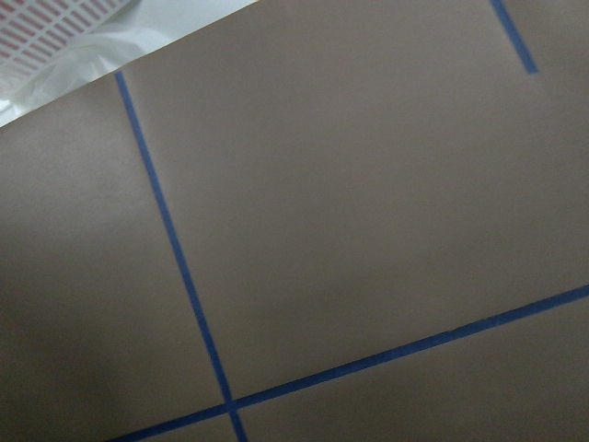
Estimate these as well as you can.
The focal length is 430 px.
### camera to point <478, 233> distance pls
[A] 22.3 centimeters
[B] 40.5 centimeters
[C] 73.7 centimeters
[B] 40.5 centimeters

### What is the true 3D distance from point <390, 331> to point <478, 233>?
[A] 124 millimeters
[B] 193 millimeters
[A] 124 millimeters

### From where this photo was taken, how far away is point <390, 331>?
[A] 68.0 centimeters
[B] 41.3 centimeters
[B] 41.3 centimeters

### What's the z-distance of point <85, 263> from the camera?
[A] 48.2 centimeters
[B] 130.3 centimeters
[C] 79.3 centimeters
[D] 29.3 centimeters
[A] 48.2 centimeters

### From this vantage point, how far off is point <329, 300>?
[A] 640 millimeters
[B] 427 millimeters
[B] 427 millimeters

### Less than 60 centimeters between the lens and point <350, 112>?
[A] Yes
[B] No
[A] Yes

